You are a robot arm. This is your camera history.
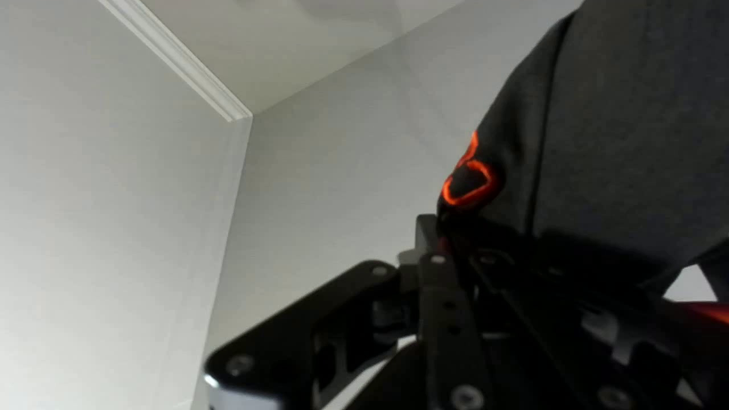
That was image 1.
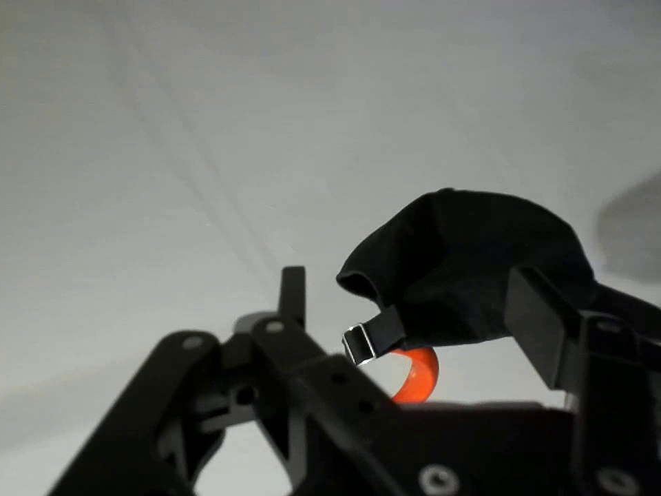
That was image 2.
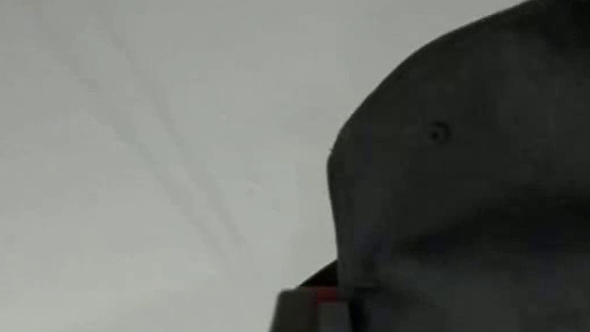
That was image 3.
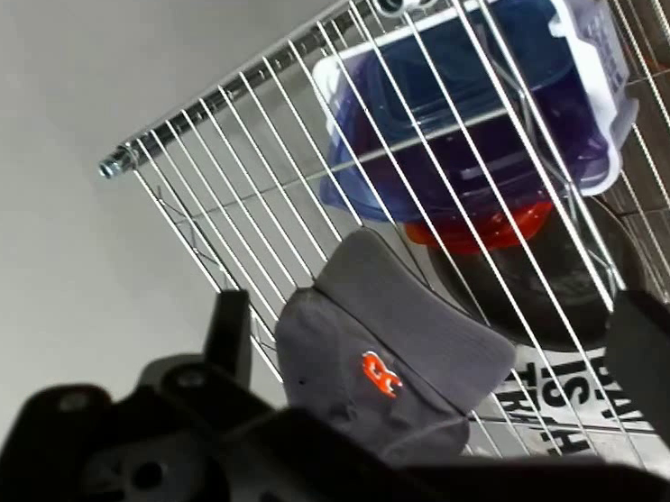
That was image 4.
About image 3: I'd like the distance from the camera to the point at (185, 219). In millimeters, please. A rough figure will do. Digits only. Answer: 847
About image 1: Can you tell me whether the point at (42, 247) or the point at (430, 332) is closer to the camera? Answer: point at (430, 332)
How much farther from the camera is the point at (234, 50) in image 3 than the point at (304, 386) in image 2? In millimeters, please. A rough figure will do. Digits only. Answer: 843
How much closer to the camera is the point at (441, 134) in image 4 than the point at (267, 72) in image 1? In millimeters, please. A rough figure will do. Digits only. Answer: 767
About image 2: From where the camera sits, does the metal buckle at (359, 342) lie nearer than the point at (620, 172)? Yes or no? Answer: yes
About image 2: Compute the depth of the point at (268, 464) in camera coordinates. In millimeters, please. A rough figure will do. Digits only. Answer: 674
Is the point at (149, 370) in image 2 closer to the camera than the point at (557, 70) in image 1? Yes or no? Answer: yes
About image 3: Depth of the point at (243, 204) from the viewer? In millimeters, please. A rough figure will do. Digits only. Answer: 849
